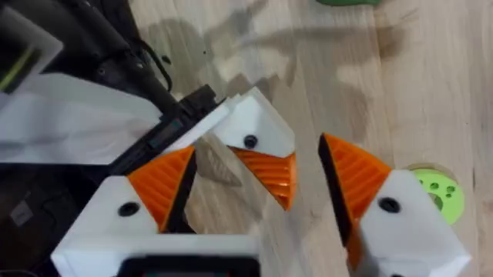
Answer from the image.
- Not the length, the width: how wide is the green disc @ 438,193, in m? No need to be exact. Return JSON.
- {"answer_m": 0.03}
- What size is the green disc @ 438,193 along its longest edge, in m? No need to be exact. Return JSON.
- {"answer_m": 0.07}
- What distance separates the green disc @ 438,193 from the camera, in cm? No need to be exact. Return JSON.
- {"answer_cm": 35}
